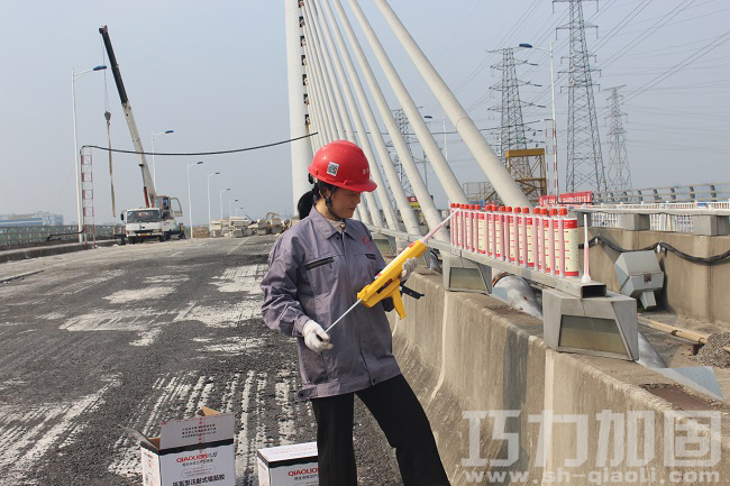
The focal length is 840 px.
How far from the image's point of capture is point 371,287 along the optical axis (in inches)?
144

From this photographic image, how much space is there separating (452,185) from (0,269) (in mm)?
21853

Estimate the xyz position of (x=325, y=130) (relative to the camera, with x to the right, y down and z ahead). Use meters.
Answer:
(-1.17, -3.31, 24.88)

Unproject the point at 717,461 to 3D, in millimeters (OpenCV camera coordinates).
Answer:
(1010, 628, 2422)

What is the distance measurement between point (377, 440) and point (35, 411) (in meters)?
3.15

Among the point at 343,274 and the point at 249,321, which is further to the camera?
the point at 249,321

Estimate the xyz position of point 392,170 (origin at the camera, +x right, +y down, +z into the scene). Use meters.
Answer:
(0.43, -1.15, 13.24)

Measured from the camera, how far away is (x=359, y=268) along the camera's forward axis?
3812 millimetres

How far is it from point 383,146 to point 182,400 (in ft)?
24.7

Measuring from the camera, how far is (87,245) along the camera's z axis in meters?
46.1

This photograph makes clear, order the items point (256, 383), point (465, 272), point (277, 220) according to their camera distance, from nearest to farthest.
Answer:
point (465, 272) < point (256, 383) < point (277, 220)

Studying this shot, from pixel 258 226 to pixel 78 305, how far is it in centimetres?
4822

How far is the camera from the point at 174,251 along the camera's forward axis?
31750mm

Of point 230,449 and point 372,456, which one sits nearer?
point 230,449

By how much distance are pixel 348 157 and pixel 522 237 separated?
182cm

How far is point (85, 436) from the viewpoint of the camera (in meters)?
6.39

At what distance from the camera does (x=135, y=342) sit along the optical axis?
423 inches

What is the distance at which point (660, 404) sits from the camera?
9.29 feet

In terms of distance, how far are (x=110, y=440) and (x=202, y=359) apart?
323cm

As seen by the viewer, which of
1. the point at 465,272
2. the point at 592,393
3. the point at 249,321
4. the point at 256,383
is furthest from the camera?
the point at 249,321

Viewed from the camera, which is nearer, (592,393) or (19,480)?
(592,393)

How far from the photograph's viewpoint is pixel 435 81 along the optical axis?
9305 millimetres

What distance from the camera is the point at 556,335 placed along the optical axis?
12.7 ft
